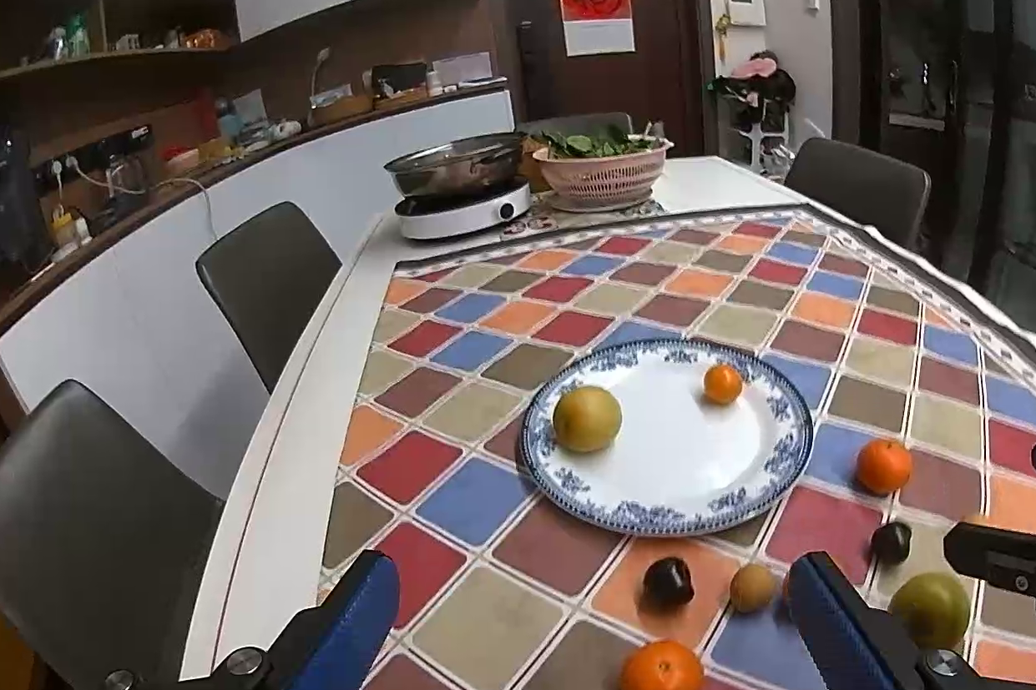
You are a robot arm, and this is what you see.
**Pushing the big green pear at pixel (x=930, y=608) from its left side in the image, would it travel toward the edge or the middle of the photo?**
The edge.

**Reading the scene right to left like a line of text, which comes first, the big green pear at pixel (x=930, y=608) or the dark plum?**
The big green pear.

**To set a sponge in the same half of the image as the small brownish fruit at pixel (x=752, y=587), should the robot put it in the right or left half?**
Right.

**Reading the image from its top edge downward, does the big green pear at pixel (x=930, y=608) come after the yellow-green pear at pixel (x=588, y=418)?**
Yes.

